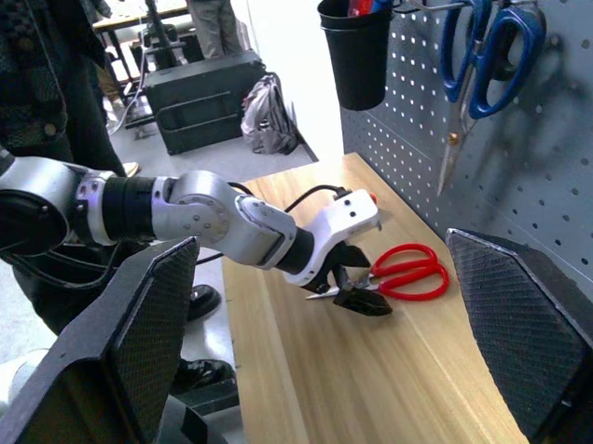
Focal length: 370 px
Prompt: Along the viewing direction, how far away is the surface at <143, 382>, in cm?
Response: 6.7 cm

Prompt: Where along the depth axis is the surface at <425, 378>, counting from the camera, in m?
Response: 0.339 m

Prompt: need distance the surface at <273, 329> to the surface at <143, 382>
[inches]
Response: 14.4 in

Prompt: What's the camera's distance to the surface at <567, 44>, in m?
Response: 0.237 m

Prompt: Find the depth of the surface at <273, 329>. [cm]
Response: 42.1 cm

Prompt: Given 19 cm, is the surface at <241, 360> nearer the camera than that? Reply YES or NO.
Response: NO

